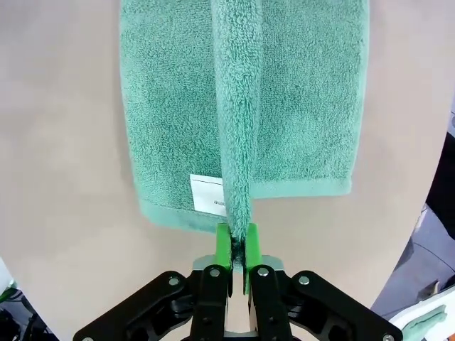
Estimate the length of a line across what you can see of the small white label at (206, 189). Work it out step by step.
True size ~ 3.5 cm
Edge pixels: (205, 176), (210, 214)
Apparent size = sqrt((210 - 205)**2 + (214 - 176)**2) = 38 px
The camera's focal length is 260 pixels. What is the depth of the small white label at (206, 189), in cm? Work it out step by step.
Depth = focal length * true size / apparent size = 260 * 3.5 / 38 = 23.9 cm
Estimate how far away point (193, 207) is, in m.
0.231
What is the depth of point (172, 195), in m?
0.228
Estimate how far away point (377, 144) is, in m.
0.229
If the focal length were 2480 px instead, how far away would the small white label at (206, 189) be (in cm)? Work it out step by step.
Depth = focal length * true size / apparent size = 2480 * 3.5 / 38 = 228.4 cm
